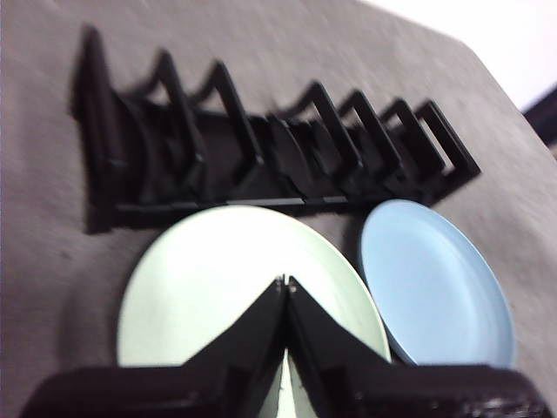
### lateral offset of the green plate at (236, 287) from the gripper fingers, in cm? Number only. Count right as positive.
-3.8

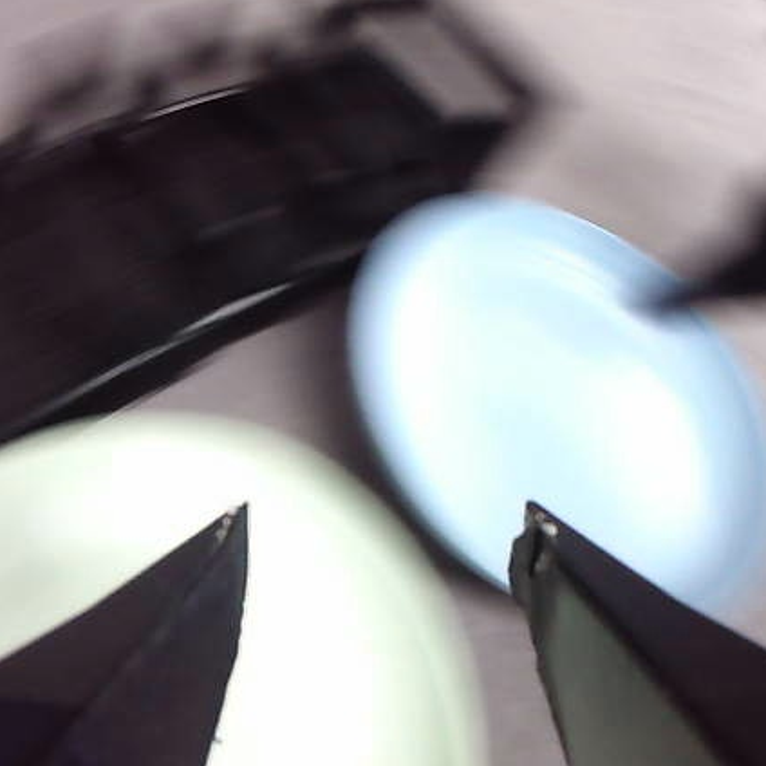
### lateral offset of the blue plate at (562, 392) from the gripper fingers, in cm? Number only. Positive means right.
8.5

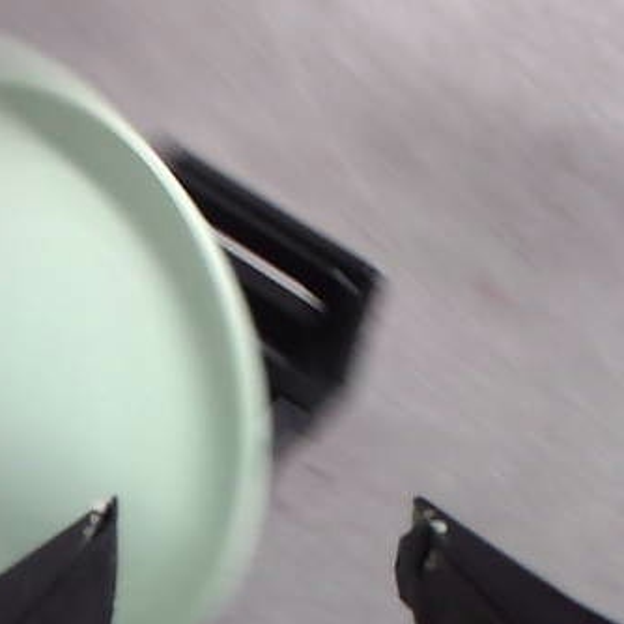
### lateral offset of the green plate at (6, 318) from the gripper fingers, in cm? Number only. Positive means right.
-9.0

